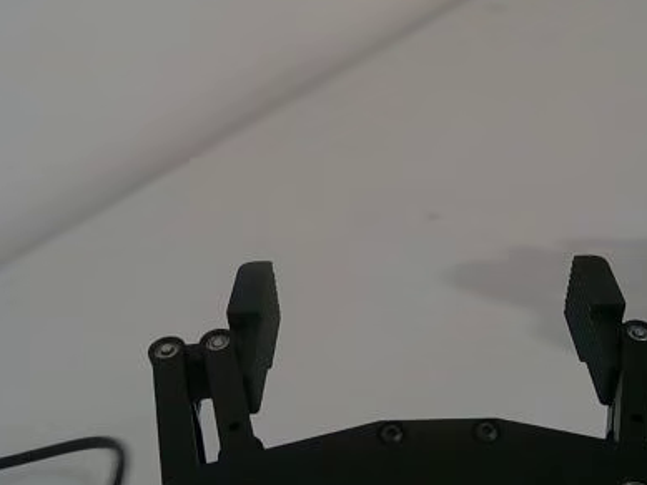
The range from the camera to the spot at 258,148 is 51.9 centimetres.
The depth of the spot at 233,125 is 52.2 centimetres.
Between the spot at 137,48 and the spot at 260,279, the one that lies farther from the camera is the spot at 137,48.
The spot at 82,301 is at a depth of 42.0 centimetres.
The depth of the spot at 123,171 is 46.5 centimetres.
